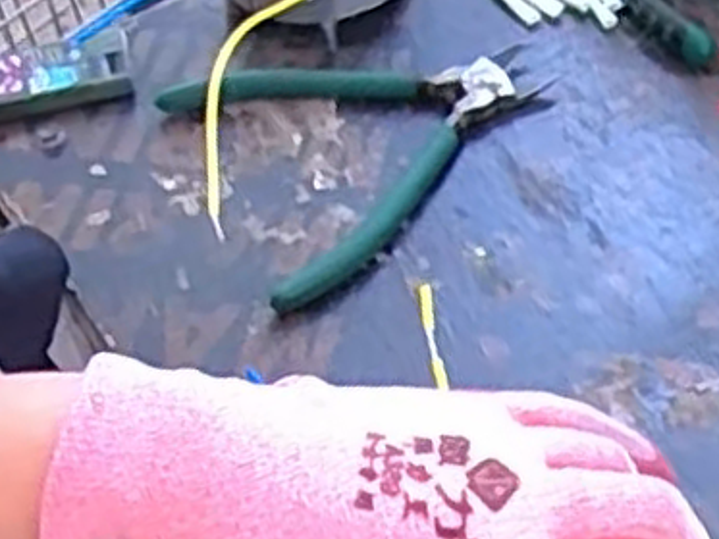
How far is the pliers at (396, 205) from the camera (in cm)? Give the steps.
Edge pixels: (157, 105), (540, 90)
True size parallel to the image plane ≈ 14.8 cm
Size in the image = √((540 - 157)² + (105 - 90)²) = 383 px
Focal length ≈ 1270 px
Distance from the camera = focal length × true size / size in the image = 1270 × 14.8 / 383 = 49.1 cm
